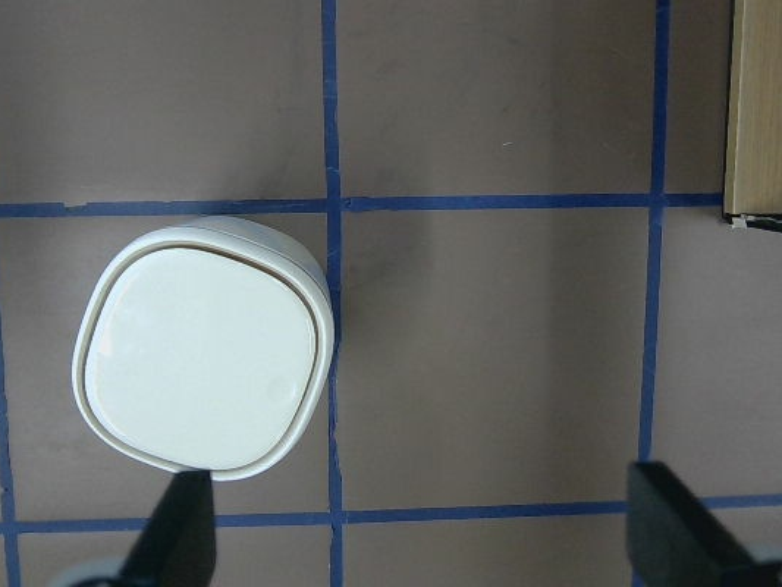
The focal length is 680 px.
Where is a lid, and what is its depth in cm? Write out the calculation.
Position in the image: (201, 363)
Endpoints: (80, 333), (322, 380)
Apparent span = sqrt((322 - 80)**2 + (380 - 333)**2) = 247 px
Physical span ~ 12.9 cm
Distance = focal length * physical span / apparent span = 680 * 12.9 / 247 = 35.5 cm
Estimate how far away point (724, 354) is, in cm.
51.6
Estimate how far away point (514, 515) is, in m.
0.526
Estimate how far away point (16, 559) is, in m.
0.512
